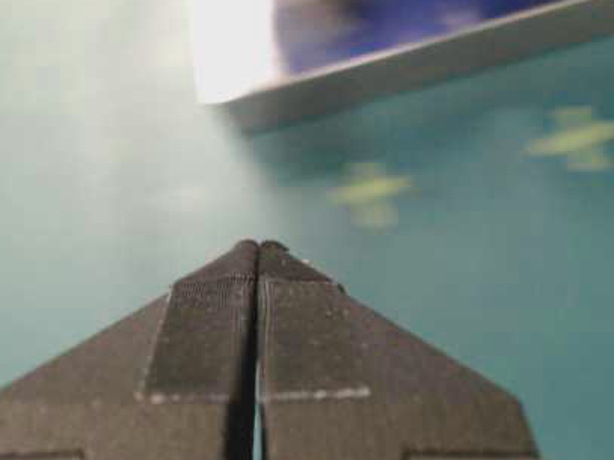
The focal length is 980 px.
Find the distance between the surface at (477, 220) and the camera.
12.9 inches
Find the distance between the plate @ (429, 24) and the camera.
13.3 inches
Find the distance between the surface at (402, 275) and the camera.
12.8 inches
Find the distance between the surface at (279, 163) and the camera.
14.0 inches
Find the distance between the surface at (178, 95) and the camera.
14.9 inches
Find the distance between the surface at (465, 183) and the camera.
13.2 inches
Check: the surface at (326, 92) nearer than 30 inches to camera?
Yes
